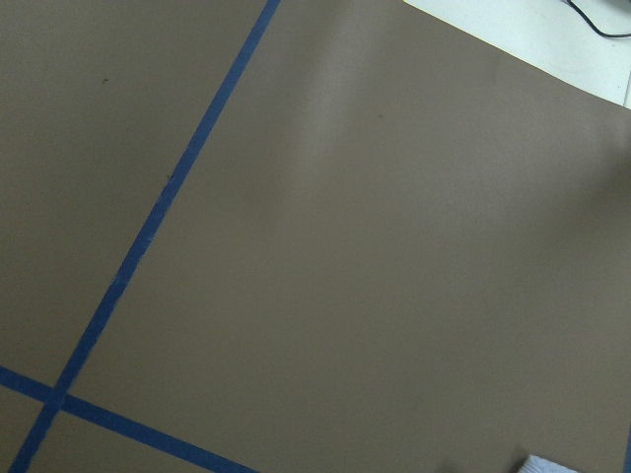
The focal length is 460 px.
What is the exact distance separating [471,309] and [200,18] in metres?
0.314

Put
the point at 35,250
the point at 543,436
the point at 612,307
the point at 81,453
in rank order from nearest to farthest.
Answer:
the point at 81,453
the point at 35,250
the point at 543,436
the point at 612,307

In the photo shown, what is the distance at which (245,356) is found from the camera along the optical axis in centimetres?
31.2

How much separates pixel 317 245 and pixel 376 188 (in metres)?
0.067

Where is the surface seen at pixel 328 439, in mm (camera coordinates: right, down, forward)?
(9, 135, 309)

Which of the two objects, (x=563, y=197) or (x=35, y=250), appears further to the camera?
(x=563, y=197)

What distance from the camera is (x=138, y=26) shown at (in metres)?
0.355

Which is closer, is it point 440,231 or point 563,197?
point 440,231

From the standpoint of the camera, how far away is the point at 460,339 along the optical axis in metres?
0.343

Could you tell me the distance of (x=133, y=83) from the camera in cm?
34.4

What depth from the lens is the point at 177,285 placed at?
0.315 meters

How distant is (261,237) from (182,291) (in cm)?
6.6

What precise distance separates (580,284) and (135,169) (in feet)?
1.172

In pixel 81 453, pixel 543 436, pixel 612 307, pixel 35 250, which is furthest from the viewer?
pixel 612 307

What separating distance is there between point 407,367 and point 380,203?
12.4 centimetres

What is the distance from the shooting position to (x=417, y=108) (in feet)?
1.262

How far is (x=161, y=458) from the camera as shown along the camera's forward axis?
0.288 meters

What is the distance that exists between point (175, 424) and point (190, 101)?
9.05 inches

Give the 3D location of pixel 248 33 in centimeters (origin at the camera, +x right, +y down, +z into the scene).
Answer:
(-5.4, -16.7, 37.2)

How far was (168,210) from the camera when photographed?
32.6 centimetres

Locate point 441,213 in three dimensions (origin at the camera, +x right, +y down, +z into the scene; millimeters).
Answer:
(100, -21, 365)

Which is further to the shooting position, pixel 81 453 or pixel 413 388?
pixel 413 388

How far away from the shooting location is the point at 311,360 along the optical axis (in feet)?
1.047
